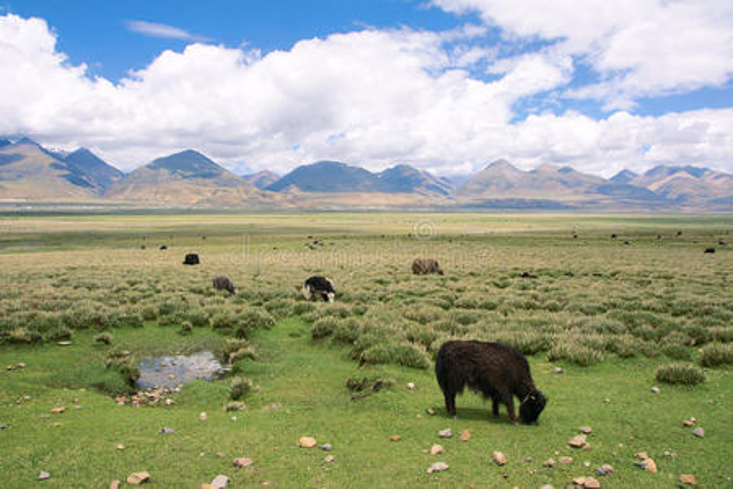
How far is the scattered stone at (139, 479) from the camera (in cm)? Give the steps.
Opposite edges: (125, 480), (150, 476)
Physical size ≈ 33.7 cm
Size in the image = √((150 − 125)² + (480 − 476)²) = 25 px
Focal length ≈ 410 px
Distance from the camera = focal length × physical size ÷ size in the image = 410 × 33.7 ÷ 25 = 552.7 cm
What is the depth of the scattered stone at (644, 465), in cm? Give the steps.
Opposite edges: (635, 461), (657, 471)
Physical size ≈ 32.8 cm
Size in the image = √((657 − 635)² + (471 − 461)²) = 24 px
Distance from the camera = focal length × physical size ÷ size in the image = 410 × 32.8 ÷ 24 = 560.3 cm
